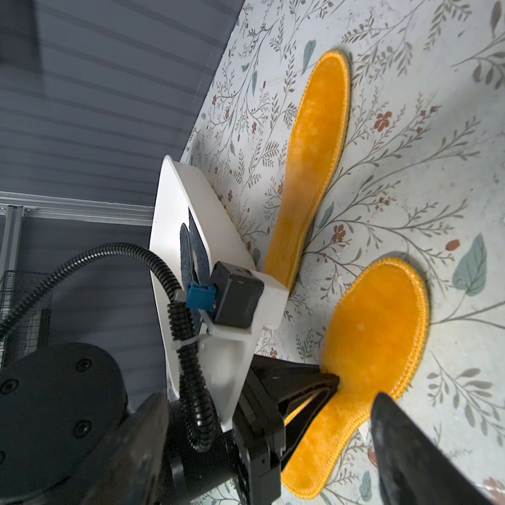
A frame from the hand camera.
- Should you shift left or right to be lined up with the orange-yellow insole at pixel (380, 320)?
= right
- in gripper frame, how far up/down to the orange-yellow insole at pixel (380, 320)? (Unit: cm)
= 4.9 down
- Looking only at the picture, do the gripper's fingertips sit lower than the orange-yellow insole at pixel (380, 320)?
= yes
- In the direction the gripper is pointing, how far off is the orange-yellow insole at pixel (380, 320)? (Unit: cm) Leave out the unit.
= 10.2
